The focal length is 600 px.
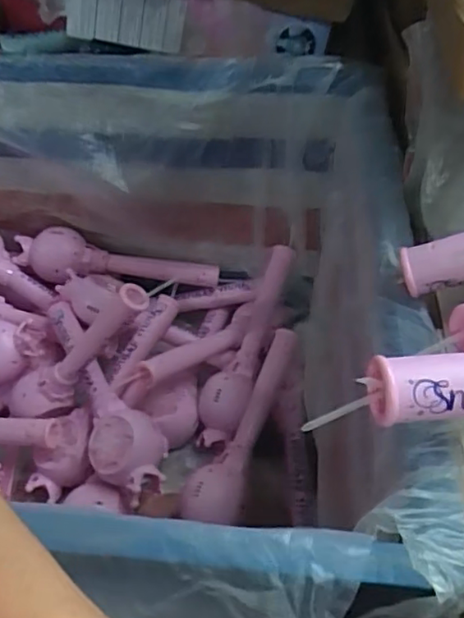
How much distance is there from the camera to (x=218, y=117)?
0.76m

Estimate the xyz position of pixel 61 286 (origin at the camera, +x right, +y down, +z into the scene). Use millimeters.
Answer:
(-249, -32, 865)

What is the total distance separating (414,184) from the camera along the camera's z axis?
1.714ft

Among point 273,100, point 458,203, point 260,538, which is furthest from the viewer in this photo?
point 273,100

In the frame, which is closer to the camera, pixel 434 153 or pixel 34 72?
pixel 434 153

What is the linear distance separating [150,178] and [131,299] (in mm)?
237

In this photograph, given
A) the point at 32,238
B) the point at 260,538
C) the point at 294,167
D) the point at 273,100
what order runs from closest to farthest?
the point at 260,538, the point at 273,100, the point at 294,167, the point at 32,238

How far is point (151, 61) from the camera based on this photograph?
29.47 inches

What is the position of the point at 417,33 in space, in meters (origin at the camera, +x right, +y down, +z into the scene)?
(0.155, -0.231, 0.507)

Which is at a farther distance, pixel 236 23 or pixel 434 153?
pixel 236 23

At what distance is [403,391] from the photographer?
0.31 metres

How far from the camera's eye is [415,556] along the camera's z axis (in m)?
0.30

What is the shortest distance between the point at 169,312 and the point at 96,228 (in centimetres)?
17.9

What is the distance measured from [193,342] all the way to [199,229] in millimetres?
176

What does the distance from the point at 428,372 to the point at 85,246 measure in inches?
26.86

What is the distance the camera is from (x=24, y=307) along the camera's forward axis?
0.90 meters

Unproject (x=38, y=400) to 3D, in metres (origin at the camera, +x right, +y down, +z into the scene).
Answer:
(-0.252, 0.119, 0.775)

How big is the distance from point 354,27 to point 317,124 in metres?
0.13

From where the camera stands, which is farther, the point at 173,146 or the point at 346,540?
the point at 173,146

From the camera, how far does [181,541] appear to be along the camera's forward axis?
1.014ft

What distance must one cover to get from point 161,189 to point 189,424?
332 mm

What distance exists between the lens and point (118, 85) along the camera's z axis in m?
0.76

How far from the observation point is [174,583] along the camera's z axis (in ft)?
1.02
